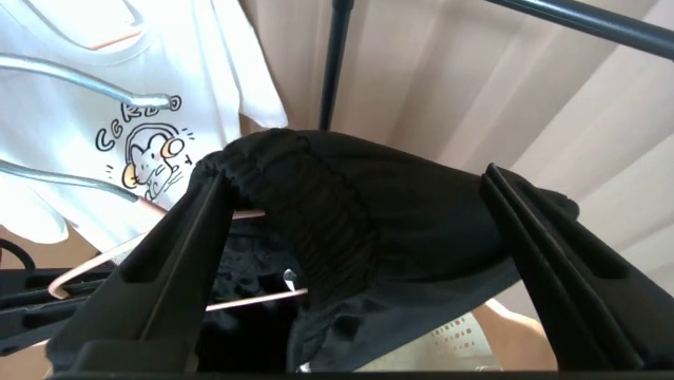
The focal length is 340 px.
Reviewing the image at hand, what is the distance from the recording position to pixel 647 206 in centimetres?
75.6

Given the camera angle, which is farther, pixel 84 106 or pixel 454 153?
pixel 454 153

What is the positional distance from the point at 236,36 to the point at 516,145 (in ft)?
1.96

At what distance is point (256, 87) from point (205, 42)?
13.2 cm

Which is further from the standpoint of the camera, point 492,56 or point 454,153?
point 454,153

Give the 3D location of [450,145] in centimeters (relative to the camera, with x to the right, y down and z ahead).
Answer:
(25.9, -10.3, 77.5)

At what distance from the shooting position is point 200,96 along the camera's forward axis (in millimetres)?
635

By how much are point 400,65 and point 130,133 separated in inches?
19.93

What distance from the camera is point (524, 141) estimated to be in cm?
70.8

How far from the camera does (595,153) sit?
0.68m

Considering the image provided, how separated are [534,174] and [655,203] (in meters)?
0.26

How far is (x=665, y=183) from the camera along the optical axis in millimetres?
684

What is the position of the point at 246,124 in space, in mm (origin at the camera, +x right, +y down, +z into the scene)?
(-224, -162, 831)

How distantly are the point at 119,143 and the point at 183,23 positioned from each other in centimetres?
22.7

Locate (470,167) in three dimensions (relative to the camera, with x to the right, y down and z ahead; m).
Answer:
(0.322, -0.055, 0.818)

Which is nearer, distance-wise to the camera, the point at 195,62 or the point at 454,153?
the point at 195,62

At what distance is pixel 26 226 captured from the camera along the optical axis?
0.51m

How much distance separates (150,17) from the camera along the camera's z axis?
47.5 centimetres

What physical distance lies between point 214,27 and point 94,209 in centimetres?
38.5

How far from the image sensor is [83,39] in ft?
1.43

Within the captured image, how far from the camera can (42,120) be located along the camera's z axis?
458 millimetres
